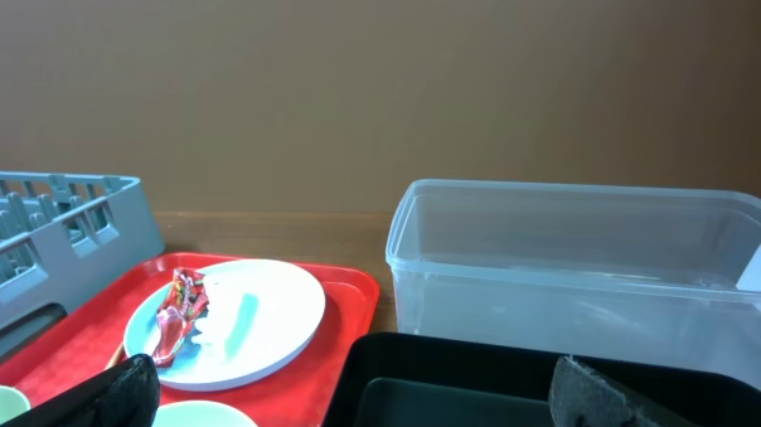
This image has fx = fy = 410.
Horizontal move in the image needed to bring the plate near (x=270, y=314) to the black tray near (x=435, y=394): right.
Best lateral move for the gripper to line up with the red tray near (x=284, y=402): left.
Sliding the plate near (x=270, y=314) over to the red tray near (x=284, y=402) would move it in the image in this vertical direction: down.
